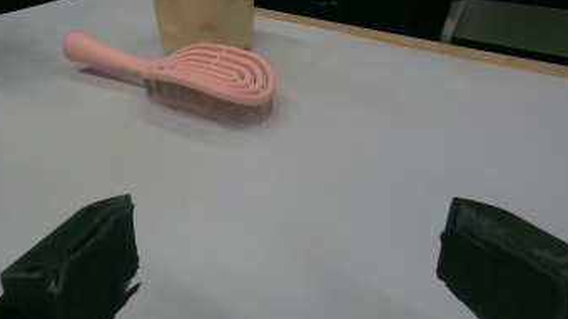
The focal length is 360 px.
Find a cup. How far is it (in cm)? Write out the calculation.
Location: (197, 17)
Endpoints: (157, 23), (253, 23)
Size in the image = 253 - 157 = 96 px
Actual size: about 9.8 cm
Distance = focal length * actual size / size in the image = 360 * 9.8 / 96 = 36.8 cm
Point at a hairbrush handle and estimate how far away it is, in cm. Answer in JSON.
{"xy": [87, 50], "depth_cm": 34.4}
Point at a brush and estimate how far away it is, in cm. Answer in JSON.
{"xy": [213, 81], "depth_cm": 28.2}
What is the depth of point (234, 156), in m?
0.260
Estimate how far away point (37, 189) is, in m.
0.237
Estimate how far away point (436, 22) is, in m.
1.529
